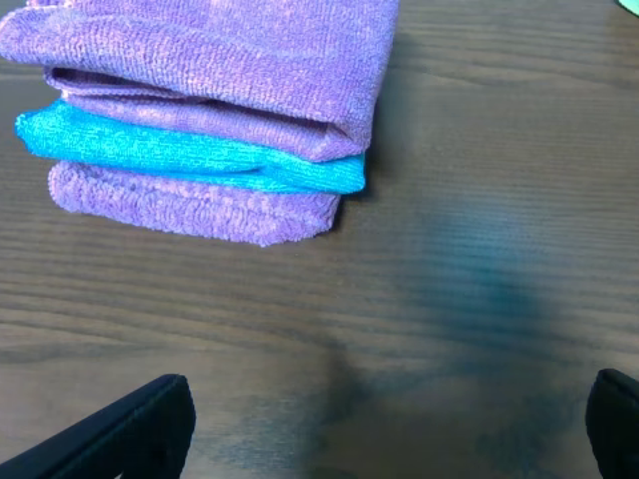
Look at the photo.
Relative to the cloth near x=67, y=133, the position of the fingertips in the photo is lower.
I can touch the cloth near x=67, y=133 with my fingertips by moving 0.140 meters left, 0.031 meters up and 0.121 meters forward.
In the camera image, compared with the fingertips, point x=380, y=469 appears lower.
